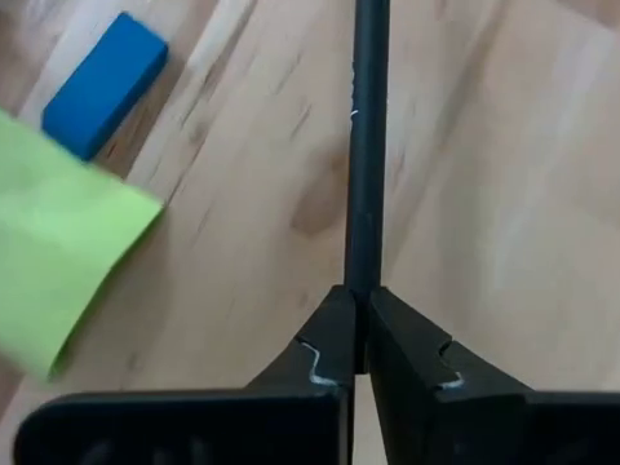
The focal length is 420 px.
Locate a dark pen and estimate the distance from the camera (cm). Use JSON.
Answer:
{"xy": [366, 142], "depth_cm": 10.4}

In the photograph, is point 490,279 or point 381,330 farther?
point 490,279

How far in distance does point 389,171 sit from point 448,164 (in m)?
0.02

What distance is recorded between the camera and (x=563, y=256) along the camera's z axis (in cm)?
13.7

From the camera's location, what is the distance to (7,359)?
5.71 inches

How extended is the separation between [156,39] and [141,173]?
0.149 feet

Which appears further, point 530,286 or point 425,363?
point 530,286

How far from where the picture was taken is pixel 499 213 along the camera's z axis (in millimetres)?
139

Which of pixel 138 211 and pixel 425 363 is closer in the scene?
pixel 425 363

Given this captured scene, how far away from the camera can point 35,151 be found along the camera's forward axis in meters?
0.14

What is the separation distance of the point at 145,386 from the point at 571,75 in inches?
7.13

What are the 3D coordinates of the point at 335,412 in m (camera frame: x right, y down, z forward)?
(0.002, 0.015, 0.034)

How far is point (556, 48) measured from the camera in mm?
141

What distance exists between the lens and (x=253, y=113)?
5.70 inches

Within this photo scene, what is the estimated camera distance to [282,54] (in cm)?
14.5

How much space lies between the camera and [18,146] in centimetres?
14.5

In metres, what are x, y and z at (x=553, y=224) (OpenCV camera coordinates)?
(0.083, -0.003, 0.138)

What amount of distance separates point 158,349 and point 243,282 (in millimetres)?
36
